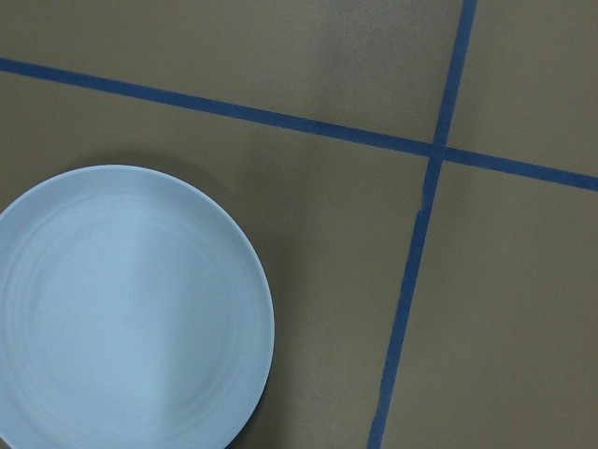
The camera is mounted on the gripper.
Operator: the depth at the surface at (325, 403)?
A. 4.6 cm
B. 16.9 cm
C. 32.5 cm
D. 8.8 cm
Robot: C
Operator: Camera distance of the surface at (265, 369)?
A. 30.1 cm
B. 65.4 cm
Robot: A
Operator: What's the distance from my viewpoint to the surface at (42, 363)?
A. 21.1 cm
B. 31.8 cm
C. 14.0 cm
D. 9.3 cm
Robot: B
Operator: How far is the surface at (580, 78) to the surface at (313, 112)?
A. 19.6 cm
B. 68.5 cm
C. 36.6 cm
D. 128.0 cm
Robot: A
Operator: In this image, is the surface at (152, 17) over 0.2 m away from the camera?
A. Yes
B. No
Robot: A
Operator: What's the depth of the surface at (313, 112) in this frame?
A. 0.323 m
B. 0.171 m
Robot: A
